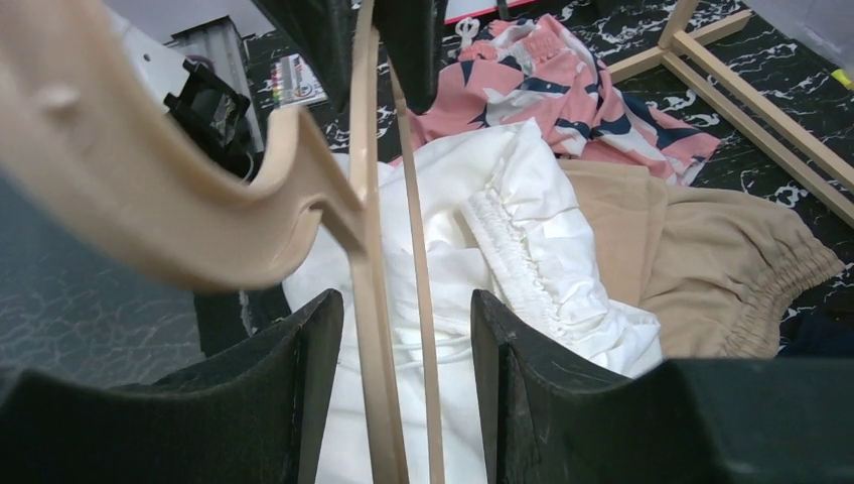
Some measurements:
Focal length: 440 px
The white fabric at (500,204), left of the hand or right of it? Format: JSON
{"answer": "right"}
how far left-right is the pink navy-patterned garment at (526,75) relative to the hand
Report lengths in inches. Format: JSON Count right as positive.
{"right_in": 5.1}
how far forward must the claw go to be level with the white fabric
Report lengths in inches. Format: JSON
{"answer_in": 8.2}
